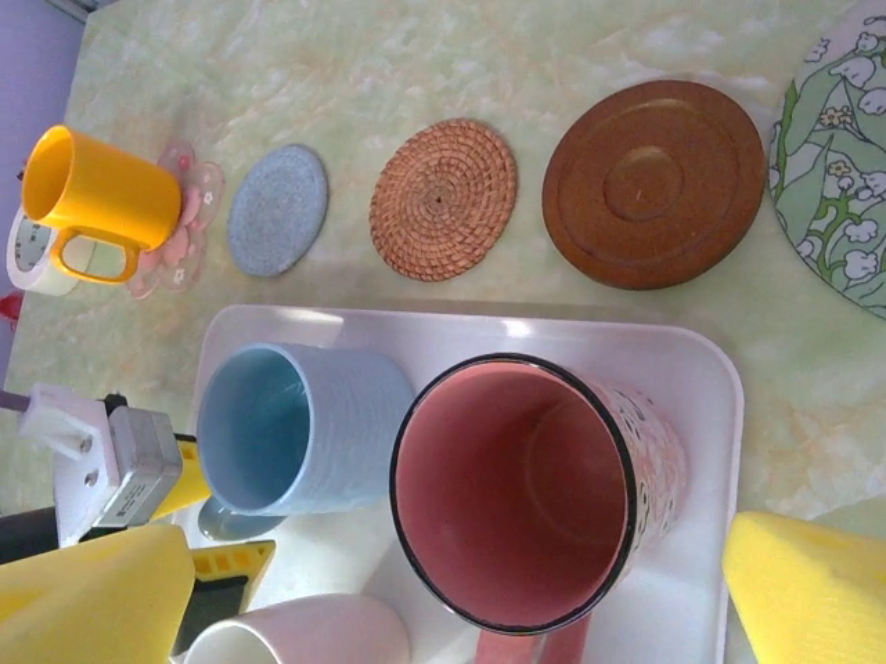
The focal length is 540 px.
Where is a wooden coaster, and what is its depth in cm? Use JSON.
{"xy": [656, 176], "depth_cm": 27.6}
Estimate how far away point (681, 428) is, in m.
0.25
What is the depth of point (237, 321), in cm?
42.4
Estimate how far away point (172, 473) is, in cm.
24.6
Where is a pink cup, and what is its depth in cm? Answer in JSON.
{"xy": [536, 473], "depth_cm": 27.9}
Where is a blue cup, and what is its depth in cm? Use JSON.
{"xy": [296, 421], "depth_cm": 36.3}
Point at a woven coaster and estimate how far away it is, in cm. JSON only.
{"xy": [445, 197], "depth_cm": 34.4}
